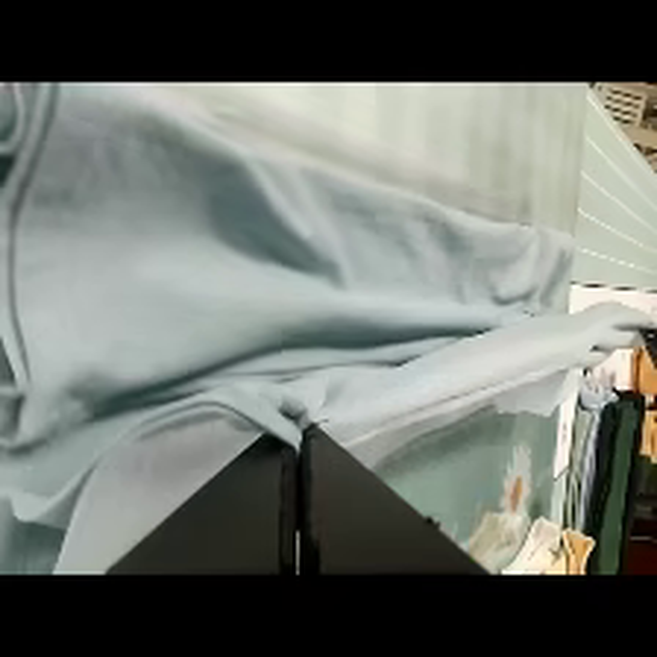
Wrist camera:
[request] What distance separates the spot at pixel <435, 450> from the camera? Use cm.
[reply] 57.9 cm.
[request] What distance separates the spot at pixel <564, 183> from the camera? Use cm.
[reply] 83.0 cm.
[request] What distance separates the spot at pixel <385, 332> from the camera? Use cm.
[reply] 45.9 cm.
[request] What distance separates the spot at pixel <60, 285> from the camera? Use cm.
[reply] 25.5 cm.
